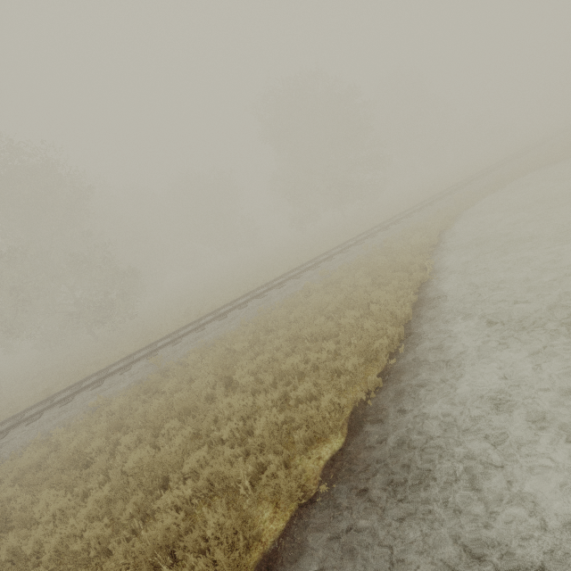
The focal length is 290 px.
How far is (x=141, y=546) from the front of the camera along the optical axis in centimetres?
469

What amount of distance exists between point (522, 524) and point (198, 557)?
4437 mm

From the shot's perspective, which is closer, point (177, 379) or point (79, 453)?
point (79, 453)

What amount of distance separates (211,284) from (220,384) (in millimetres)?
22905

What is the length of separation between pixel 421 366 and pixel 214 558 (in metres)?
5.27

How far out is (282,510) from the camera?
4.63 meters

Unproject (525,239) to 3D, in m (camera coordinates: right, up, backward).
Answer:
(9.44, 1.80, -11.20)

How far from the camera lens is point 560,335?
604 cm

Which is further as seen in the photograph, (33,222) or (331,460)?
(33,222)

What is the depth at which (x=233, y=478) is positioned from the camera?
5203 millimetres

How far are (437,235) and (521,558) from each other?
14.4 m

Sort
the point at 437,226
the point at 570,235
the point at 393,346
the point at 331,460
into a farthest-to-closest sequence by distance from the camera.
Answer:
the point at 437,226 → the point at 570,235 → the point at 393,346 → the point at 331,460

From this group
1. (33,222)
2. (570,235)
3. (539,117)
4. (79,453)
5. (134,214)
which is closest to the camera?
(79,453)

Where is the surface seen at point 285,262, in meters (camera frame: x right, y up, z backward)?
(-0.04, 2.07, -26.03)

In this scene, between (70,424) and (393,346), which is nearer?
(393,346)

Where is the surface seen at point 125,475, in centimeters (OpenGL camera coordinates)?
(-395, -467, -704)

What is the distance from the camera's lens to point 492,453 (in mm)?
4340

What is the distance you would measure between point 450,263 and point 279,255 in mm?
20839

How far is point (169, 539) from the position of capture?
14.6 feet
